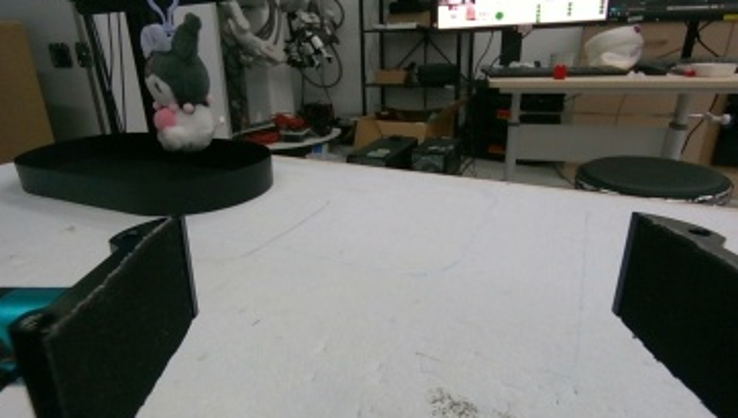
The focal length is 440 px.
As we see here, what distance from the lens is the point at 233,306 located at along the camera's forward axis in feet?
0.783

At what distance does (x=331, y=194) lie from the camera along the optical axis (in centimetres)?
40.6

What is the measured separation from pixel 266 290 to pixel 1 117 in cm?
199.8

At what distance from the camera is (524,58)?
2915mm

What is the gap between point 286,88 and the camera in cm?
324.2

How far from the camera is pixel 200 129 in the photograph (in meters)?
0.446

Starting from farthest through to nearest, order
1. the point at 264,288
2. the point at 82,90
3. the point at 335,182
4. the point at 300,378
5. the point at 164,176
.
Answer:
the point at 82,90
the point at 164,176
the point at 335,182
the point at 264,288
the point at 300,378

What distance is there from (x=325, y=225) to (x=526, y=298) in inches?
6.32

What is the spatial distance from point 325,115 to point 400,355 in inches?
124.93

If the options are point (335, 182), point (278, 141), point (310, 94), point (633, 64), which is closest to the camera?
point (335, 182)

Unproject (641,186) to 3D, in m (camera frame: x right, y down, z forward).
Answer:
(0.591, -0.049, 0.976)

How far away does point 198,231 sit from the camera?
0.337 metres

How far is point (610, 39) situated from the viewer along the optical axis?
5.059 ft

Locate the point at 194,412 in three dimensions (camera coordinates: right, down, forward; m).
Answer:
(-0.068, 0.080, 0.170)

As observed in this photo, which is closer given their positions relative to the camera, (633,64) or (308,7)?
(633,64)

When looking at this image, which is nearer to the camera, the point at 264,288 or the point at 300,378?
the point at 300,378

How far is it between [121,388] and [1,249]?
13.36 inches

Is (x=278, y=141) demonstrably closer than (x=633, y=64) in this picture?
No

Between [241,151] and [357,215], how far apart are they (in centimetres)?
19.8

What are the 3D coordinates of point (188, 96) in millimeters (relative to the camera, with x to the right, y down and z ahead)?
(-176, -110, 428)

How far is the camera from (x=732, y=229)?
0.318m

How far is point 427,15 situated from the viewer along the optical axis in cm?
299.7

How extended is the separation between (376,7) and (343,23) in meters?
0.265
